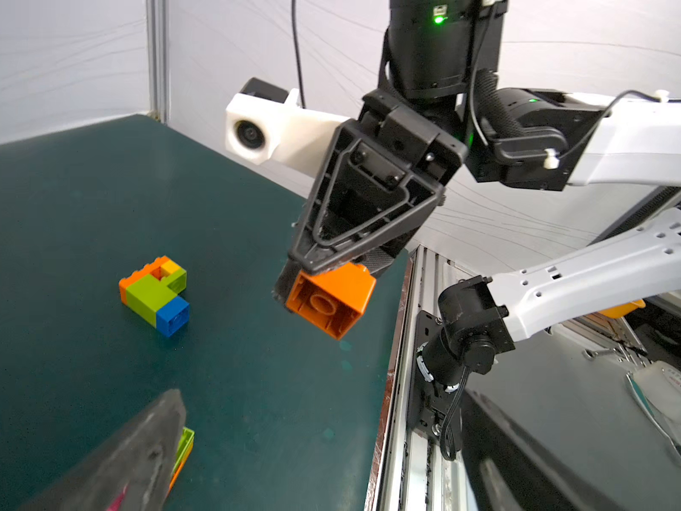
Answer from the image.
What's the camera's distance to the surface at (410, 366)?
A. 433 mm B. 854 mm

A

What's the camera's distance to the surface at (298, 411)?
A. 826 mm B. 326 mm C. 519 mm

B

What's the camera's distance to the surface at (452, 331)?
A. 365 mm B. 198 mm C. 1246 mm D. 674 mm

A

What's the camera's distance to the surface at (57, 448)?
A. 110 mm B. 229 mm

B

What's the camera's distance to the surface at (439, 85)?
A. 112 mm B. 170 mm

B

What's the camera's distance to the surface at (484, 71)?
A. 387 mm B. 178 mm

B

